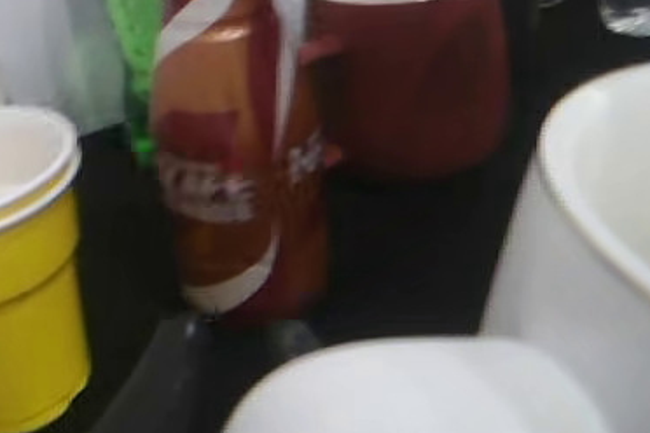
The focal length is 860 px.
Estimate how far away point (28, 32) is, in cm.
41.9
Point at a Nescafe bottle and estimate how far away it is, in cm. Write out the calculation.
Position in the image: (236, 123)
Edges: (153, 87), (296, 65)
Size in pixels = sqrt((296 - 153)^2 + (87 - 65)^2) = 145 px
Actual size: about 4.6 cm
Depth = focal length * actual size / size in pixels = 860 * 4.6 / 145 = 27.3 cm
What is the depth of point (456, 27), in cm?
33.5
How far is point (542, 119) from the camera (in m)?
0.393
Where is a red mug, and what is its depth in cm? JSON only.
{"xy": [402, 49], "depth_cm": 33.6}
